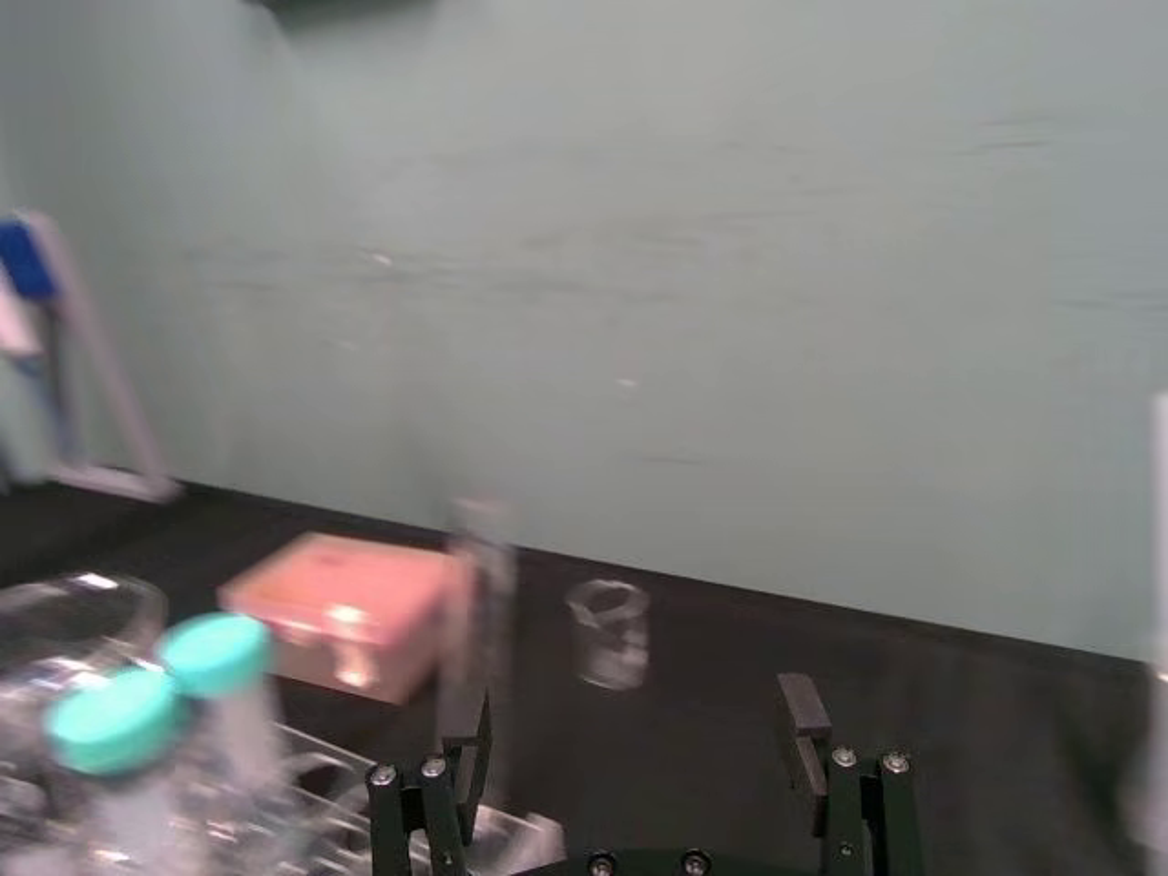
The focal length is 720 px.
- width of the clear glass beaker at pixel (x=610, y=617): 1.6 inches
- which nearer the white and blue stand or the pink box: The pink box
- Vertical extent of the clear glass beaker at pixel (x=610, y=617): 1.9 inches
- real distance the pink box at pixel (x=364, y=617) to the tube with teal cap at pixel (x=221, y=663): 5.6 inches
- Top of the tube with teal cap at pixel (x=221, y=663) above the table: 5.0 inches
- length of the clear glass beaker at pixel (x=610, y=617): 2.4 inches
